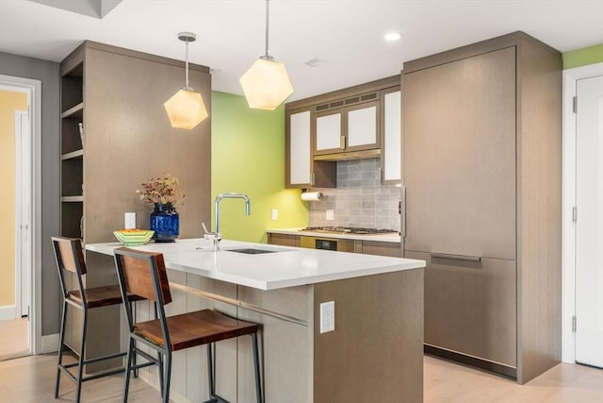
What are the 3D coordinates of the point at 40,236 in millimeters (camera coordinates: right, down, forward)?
(-2075, 277, 3688)

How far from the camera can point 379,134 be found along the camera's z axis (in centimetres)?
436

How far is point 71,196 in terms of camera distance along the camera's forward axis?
3.69 meters

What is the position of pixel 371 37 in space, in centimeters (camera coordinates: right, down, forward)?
(49, -114, 322)

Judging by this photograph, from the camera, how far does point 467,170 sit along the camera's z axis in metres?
3.36

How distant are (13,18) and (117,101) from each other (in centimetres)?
80

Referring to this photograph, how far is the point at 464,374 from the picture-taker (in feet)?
10.6

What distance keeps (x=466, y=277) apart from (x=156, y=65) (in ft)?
9.36

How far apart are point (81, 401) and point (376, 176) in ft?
10.7

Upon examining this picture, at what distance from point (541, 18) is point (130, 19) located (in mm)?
2562

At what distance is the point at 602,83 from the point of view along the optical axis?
3.33 m

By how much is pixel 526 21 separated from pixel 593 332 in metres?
2.25

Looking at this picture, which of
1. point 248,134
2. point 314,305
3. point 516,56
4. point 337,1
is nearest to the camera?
point 314,305

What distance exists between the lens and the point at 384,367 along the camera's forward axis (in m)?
2.16

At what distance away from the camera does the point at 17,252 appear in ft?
15.7

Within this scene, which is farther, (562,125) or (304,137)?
(304,137)

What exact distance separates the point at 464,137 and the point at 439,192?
445 mm

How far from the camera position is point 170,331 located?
2094mm

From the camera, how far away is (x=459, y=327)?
3.43 metres

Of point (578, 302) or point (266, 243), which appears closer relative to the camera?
point (578, 302)

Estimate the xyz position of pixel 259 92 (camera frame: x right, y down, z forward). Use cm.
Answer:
(-20, -52, 221)

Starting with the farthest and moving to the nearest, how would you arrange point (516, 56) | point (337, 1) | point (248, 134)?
point (248, 134)
point (516, 56)
point (337, 1)

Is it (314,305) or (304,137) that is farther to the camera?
(304,137)
